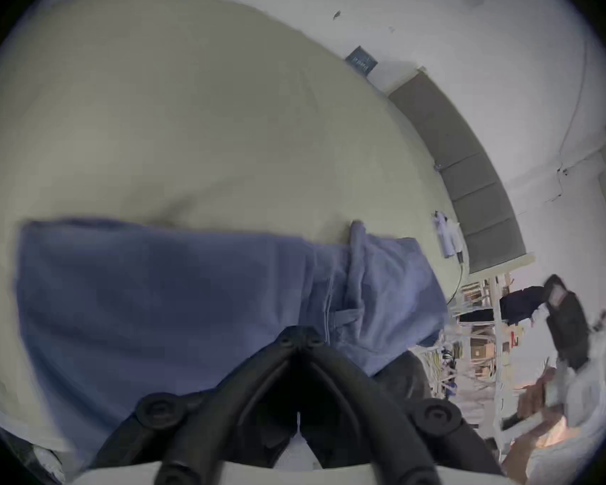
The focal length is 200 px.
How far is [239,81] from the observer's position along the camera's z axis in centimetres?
20.6

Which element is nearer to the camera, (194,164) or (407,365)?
(194,164)

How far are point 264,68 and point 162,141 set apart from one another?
0.25 meters

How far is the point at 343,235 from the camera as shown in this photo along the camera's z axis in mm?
240

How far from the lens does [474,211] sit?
670 millimetres

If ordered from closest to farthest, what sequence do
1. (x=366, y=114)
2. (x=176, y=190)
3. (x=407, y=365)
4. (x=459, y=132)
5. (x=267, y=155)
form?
(x=176, y=190), (x=267, y=155), (x=407, y=365), (x=366, y=114), (x=459, y=132)

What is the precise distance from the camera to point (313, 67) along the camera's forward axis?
0.39 metres

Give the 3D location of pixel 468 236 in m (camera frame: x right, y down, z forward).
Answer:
(0.720, -0.029, 0.692)

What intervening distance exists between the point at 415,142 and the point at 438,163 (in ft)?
0.54

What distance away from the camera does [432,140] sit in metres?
0.79

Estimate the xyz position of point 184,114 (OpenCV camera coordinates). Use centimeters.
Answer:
(-11.4, -12.3, 14.7)

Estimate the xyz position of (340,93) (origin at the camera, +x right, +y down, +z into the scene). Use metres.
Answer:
(0.097, -0.377, 0.419)

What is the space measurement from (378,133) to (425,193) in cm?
26.2

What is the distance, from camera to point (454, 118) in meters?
0.69

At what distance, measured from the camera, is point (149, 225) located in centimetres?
11.3

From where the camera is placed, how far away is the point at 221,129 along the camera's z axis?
170 millimetres

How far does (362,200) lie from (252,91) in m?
0.22

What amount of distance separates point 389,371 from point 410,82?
4.631 ft

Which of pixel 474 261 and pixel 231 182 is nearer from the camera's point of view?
pixel 231 182

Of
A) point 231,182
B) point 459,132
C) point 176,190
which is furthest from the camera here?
point 459,132

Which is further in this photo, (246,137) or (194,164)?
(246,137)

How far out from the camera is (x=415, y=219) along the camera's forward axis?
0.43 meters

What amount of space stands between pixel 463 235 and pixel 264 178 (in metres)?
0.91
